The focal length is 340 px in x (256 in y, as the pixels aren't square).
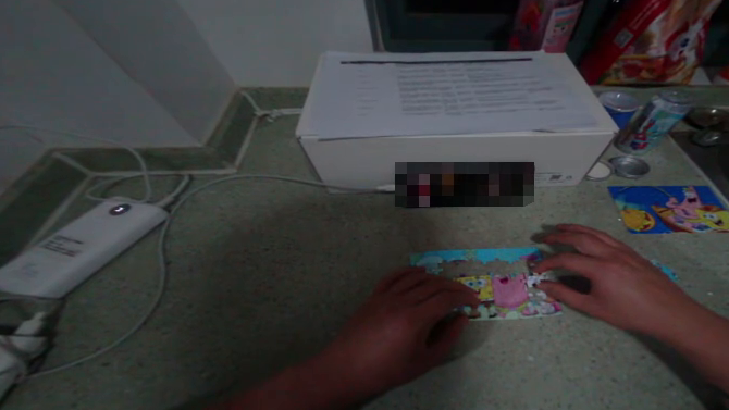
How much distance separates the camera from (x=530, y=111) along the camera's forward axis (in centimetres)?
35.2

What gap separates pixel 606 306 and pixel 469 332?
0.13m

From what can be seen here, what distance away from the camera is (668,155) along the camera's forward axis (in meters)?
0.43

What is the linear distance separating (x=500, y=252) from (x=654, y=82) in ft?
1.50

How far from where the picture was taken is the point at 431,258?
37.9 cm

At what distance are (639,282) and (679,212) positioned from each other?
8.95 inches

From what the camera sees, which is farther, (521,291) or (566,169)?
(566,169)

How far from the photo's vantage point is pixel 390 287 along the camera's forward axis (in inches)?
11.97

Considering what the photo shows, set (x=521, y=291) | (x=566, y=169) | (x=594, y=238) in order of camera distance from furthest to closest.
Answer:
(x=566, y=169) > (x=521, y=291) > (x=594, y=238)

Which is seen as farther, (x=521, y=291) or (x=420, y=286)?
(x=521, y=291)

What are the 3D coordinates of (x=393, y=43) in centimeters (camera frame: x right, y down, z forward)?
(5.3, -35.4, 58.3)

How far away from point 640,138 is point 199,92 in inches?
23.72

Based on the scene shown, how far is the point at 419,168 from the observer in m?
0.42

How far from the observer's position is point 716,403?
0.21m

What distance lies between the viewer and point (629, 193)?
389 mm

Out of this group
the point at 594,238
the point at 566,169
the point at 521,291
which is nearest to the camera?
the point at 594,238

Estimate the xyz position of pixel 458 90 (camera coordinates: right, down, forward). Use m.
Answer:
(0.113, -0.182, 0.398)

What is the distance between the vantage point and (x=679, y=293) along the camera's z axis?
224mm

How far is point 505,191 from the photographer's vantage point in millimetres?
386

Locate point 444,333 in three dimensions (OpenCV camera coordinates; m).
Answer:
(0.069, 0.149, 0.282)

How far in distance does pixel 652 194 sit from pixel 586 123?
191 mm

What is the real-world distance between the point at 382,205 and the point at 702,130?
0.54m
